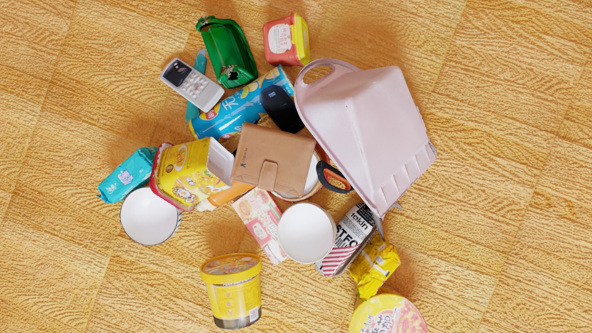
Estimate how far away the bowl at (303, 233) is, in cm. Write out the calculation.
Edges: (306, 202), (306, 264)
True span ≈ 11.7 cm
Apparent span = 264 − 202 = 62 px
Focal length ≈ 420 px
Distance = focal length × true span ÷ apparent span = 420 × 11.7 ÷ 62 = 79.3 cm
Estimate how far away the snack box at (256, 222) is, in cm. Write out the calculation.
Edges: (243, 195), (287, 258)
True span ≈ 15.5 cm
Apparent span = √((287 − 243)² + (258 − 195)²) = 77 px
Distance = focal length × true span ÷ apparent span = 420 × 15.5 ÷ 77 = 84.5 cm
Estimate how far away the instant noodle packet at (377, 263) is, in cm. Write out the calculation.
Edges: (396, 248), (358, 295)
True span ≈ 11.2 cm
Apparent span = √((396 − 358)² + (295 − 248)²) = 60 px
Distance = focal length × true span ÷ apparent span = 420 × 11.2 ÷ 60 = 78.4 cm
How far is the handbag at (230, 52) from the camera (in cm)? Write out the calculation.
Edges: (212, 15), (241, 85)
True span ≈ 14.4 cm
Apparent span = √((241 − 212)² + (85 − 15)²) = 76 px
Distance = focal length × true span ÷ apparent span = 420 × 14.4 ÷ 76 = 79.6 cm
